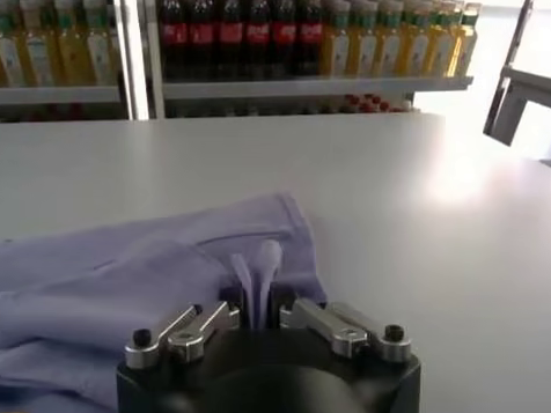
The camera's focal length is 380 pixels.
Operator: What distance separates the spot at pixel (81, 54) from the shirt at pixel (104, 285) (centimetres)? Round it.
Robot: 91 cm
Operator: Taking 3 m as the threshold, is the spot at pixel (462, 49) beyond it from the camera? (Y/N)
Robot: N
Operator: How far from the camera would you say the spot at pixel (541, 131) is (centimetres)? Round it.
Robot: 212 cm
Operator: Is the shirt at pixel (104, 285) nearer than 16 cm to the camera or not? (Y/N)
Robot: N
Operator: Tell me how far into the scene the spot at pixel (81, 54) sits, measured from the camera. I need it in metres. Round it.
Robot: 0.93 m
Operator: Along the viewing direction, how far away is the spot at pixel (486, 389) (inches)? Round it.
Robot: 8 in
